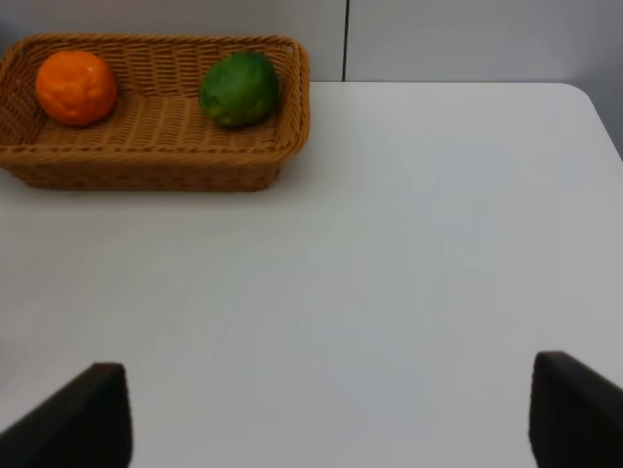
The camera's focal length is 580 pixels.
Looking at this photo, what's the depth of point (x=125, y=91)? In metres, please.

0.671 m.

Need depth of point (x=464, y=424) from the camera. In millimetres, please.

406 mm.

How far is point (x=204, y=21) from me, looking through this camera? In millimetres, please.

666 mm.

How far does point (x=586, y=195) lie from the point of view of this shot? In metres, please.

0.579 m.

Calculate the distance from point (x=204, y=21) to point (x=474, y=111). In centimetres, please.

32.4 cm.

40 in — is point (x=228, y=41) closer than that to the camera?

Yep.

